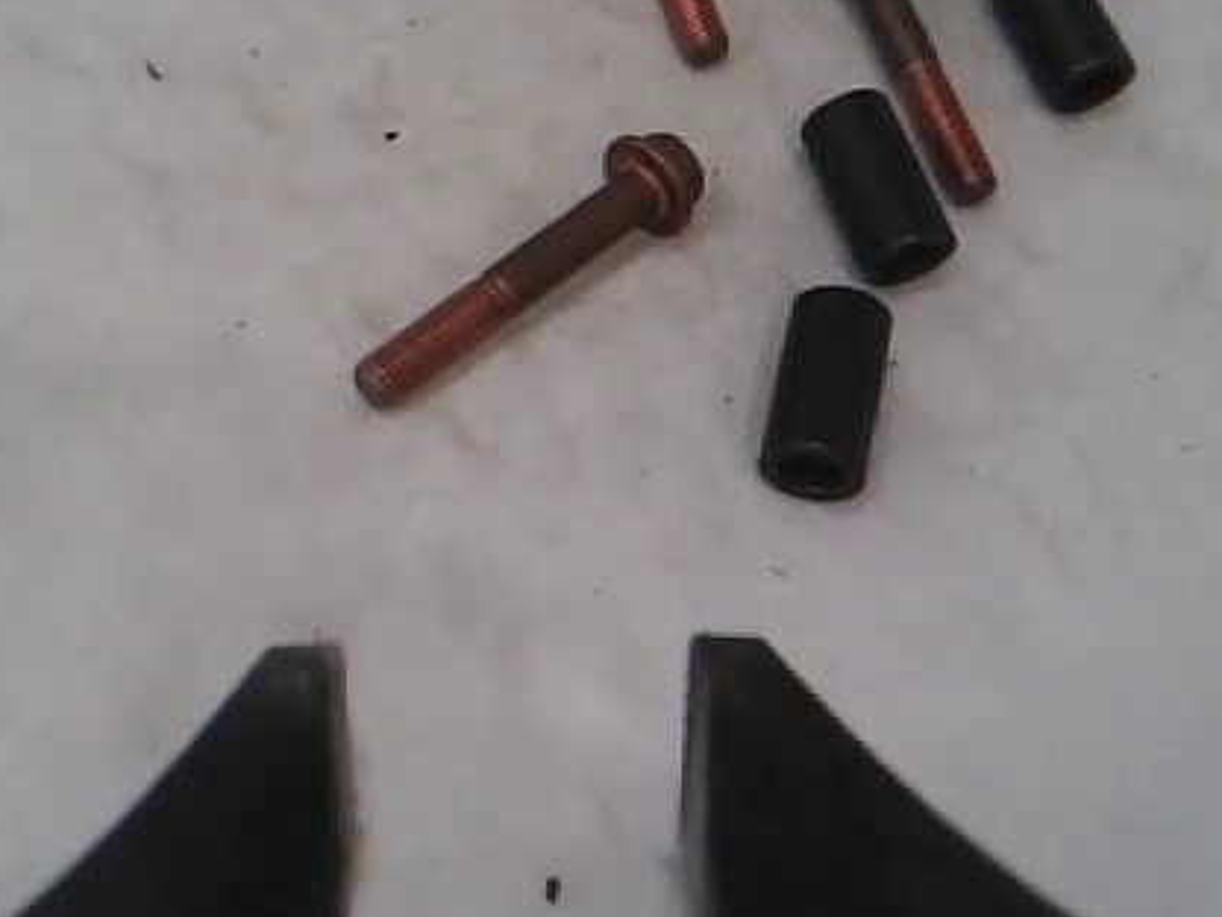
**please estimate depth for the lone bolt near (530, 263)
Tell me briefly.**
In camera coordinates, the lone bolt near (530, 263) has a depth of 10.2 inches.

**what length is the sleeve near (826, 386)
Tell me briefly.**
At full length, the sleeve near (826, 386) measures close to 1.6 inches.

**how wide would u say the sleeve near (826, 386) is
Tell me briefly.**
The breadth of the sleeve near (826, 386) is about 0.7 inches.

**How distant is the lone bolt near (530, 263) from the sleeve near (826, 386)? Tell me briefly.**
Between the sleeve near (826, 386) and the lone bolt near (530, 263), the distance is 2.2 inches.

